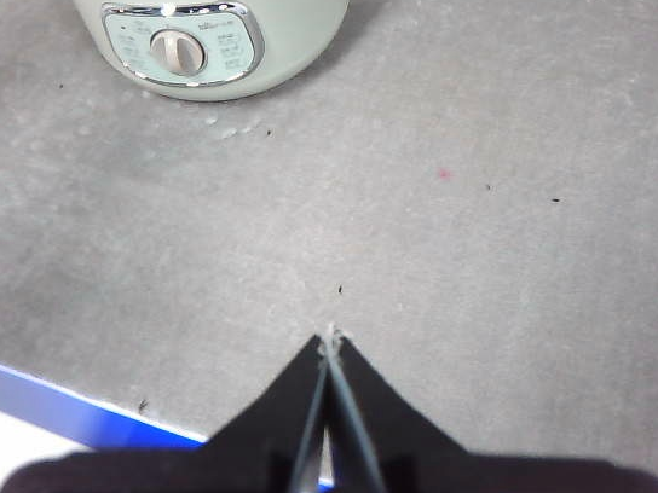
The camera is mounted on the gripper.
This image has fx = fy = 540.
### Tell which is farther away: the point at x=182, y=39 or the point at x=312, y=462.
The point at x=182, y=39, it's more distant.

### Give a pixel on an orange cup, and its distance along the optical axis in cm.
I don't see an orange cup.

### Find the pot and give the pixel.
x=228, y=27

### Less than 90 cm between the lens and the point at x=338, y=161? Write 1 for yes and 0 for no.
1

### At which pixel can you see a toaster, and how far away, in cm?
I don't see the toaster anywhere in the frame.

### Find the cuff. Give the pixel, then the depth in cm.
The camera can't see the cuff from here.

